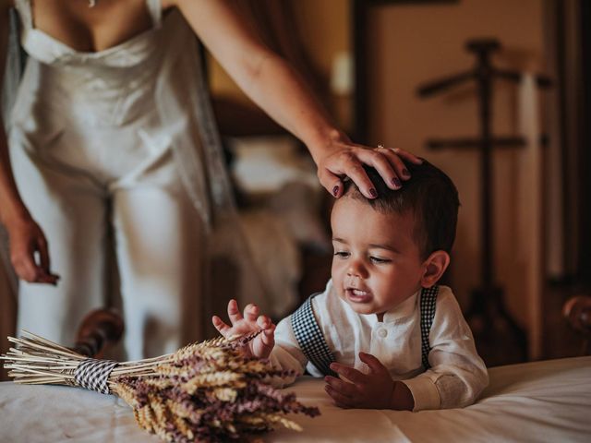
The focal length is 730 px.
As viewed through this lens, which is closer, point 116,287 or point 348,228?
point 348,228

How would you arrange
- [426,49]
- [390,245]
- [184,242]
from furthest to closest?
1. [426,49]
2. [184,242]
3. [390,245]

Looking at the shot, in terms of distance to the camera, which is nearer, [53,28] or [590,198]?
[53,28]

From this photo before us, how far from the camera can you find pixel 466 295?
14.1ft

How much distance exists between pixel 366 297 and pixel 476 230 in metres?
3.29

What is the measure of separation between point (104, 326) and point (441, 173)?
746 mm

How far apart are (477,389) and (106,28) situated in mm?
1039

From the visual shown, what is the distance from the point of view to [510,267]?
4.24 meters

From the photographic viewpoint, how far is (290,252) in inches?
139

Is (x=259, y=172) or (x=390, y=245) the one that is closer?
(x=390, y=245)

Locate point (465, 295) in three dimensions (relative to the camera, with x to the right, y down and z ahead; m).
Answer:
(1.01, 0.44, 4.30)

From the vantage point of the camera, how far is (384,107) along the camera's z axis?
165 inches

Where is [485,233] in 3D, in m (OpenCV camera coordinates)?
(0.94, 0.06, 3.58)

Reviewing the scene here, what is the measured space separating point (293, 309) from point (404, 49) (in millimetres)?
1639

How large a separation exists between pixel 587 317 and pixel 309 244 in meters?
2.51

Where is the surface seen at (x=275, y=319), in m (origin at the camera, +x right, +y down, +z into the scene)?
(-0.10, 0.48, 3.51)

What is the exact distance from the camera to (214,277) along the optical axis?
3377 millimetres

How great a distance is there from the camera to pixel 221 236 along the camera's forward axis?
3350 mm

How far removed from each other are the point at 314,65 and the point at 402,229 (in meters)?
3.58

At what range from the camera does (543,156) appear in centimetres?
304

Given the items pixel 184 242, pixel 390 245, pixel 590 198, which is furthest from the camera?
pixel 590 198

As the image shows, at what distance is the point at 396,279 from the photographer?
105 centimetres

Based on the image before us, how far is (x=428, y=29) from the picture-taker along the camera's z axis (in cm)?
411
